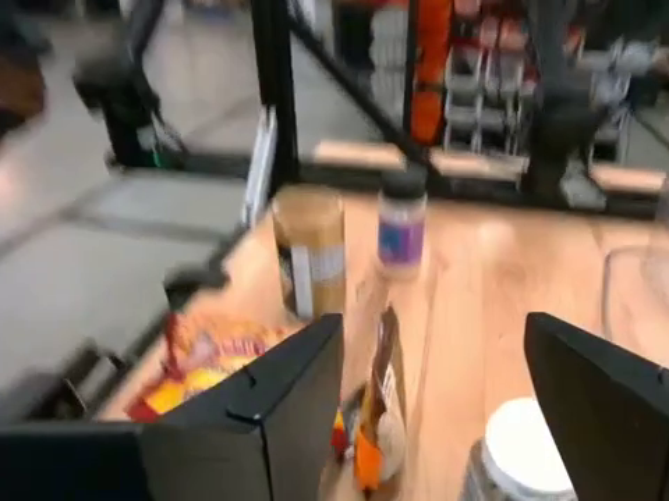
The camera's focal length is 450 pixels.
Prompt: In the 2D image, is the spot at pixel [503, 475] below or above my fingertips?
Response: The spot at pixel [503, 475] appears below the fingertips in the 2D image.

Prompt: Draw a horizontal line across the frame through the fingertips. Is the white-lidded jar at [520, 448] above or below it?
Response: The white-lidded jar at [520, 448] appears below the fingertips in the frame.

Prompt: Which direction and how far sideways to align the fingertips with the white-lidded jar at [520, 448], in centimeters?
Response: For the white-lidded jar at [520, 448]: 4.7 cm right.

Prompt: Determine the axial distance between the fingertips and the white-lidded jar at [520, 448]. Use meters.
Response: Something like 0.058 m.

